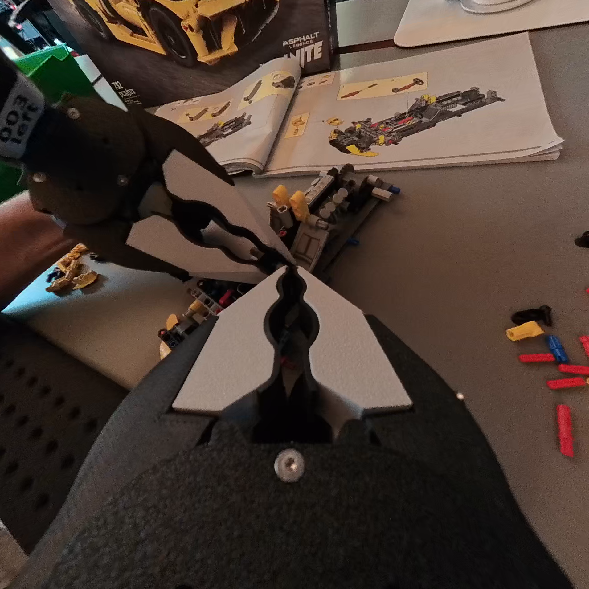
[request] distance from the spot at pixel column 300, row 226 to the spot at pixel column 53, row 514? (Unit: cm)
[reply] 24.2
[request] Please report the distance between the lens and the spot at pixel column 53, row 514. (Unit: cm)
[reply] 15.5
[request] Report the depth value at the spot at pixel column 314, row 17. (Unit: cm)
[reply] 30.0
